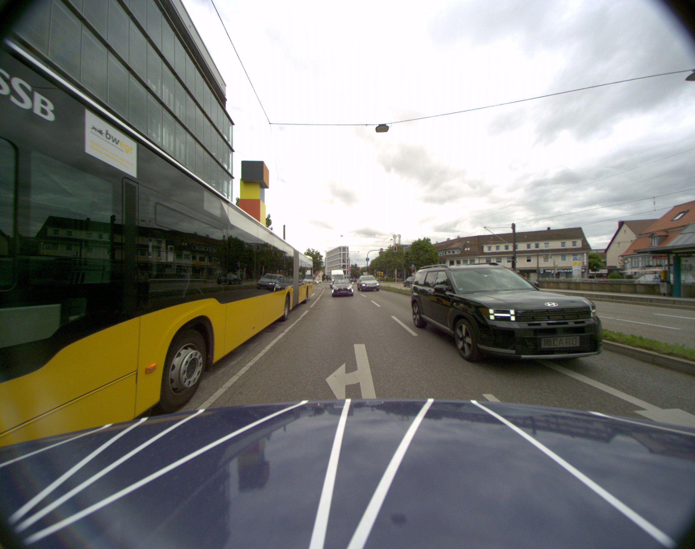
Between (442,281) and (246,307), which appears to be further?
(442,281)

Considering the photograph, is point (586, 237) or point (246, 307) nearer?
point (246, 307)

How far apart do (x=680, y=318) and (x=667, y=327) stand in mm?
3546

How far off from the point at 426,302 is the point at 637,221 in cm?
7526

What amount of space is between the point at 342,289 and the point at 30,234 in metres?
17.4

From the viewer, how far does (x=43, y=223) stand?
1585mm

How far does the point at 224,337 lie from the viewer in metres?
3.88

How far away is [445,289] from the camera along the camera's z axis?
5304 millimetres

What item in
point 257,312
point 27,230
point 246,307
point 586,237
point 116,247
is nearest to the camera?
point 27,230

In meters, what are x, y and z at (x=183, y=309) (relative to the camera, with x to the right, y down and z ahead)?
(-2.10, 0.41, 3.11)

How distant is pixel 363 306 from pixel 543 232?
208ft

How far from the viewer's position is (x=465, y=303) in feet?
15.4

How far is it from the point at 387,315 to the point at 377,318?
2.83 ft

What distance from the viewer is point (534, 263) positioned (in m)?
54.2

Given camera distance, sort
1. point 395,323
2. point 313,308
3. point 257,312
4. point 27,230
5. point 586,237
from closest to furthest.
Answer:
point 27,230 → point 257,312 → point 395,323 → point 313,308 → point 586,237

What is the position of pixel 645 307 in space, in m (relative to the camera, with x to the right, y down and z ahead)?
(14.96, 1.54, 12.31)

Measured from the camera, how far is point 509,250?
56.6 metres

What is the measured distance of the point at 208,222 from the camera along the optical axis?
3469 millimetres

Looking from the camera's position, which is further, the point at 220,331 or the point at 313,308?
the point at 313,308

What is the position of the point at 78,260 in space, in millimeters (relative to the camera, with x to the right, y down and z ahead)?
(-1881, -113, 1699)

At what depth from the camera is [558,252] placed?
2031 inches

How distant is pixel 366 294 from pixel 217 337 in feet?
61.4

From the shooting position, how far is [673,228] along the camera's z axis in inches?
1227
